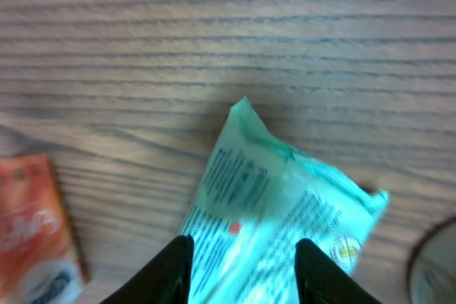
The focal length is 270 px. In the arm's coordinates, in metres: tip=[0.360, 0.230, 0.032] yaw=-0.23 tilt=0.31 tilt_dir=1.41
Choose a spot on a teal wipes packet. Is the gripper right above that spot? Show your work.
Teal wipes packet: pixel (288, 181)
Going straight down, the gripper lands at: (247, 221)
Error right in the picture: about 0.018 m
Error up in the picture: about 0.019 m
Picture right, in the arm's axes = (cos(yaw), sin(yaw)) = (cos(-0.23), sin(-0.23)) = (0.974, -0.228)
Picture up, in the arm's axes = (-sin(yaw), cos(yaw)) = (0.228, 0.974)
Move = error right * picture right + error up * picture up = 0.018 * (0.974, -0.228) + 0.019 * (0.228, 0.974) = (0.022, 0.014) m
New position = tip + move = (0.360, 0.230) + (0.022, 0.014) = (0.382, 0.244) m
Distance to move = sqrt(0.022^2 + 0.014^2) = 0.026 m
Lined up (within 0.02 m)? 0.026 >= 0.02, so no
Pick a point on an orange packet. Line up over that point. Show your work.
Orange packet: pixel (31, 269)
Going straight down, the gripper lands at: (247, 221)
Error right in the picture: about -0.094 m
Error up in the picture: about -0.020 m
Picture right, in the arm's axes = (cos(yaw), sin(yaw)) = (cos(-0.23), sin(-0.23)) = (0.974, -0.228)
Picture up, in the arm's axes = (-sin(yaw), cos(yaw)) = (0.228, 0.974)
Move = error right * picture right + error up * picture up = -0.094 * (0.974, -0.228) + (-0.020) * (0.228, 0.974) = (-0.096, 0.002) m
New position = tip + move = (0.360, 0.230) + (-0.096, 0.002) = (0.264, 0.232) m
Distance to move = sqrt((-0.096)^2 + 0.002^2) = 0.096 m
Lined up to begin with (within 0.02 m)? 0.096 >= 0.02, so no
